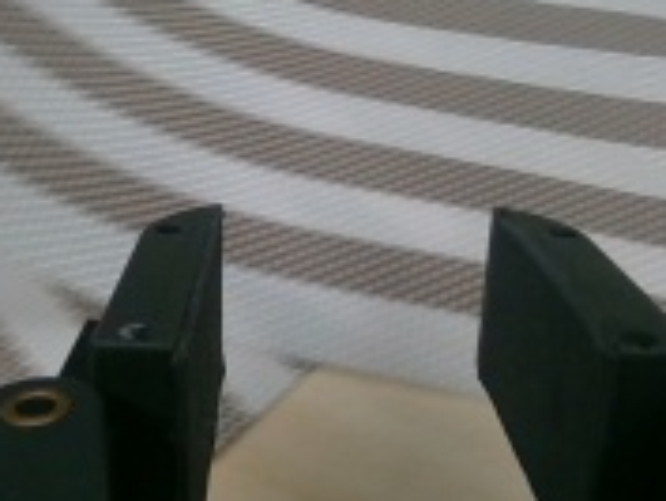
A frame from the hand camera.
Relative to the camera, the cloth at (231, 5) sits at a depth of 19 cm.
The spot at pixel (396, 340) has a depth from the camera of 15 cm.
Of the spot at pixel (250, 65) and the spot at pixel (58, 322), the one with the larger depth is the spot at pixel (250, 65).
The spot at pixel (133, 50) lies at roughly 18 cm from the camera.
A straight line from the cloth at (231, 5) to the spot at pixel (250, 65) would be 2 cm long.
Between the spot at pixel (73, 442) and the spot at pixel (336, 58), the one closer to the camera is the spot at pixel (73, 442).
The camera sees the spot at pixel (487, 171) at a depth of 17 cm.
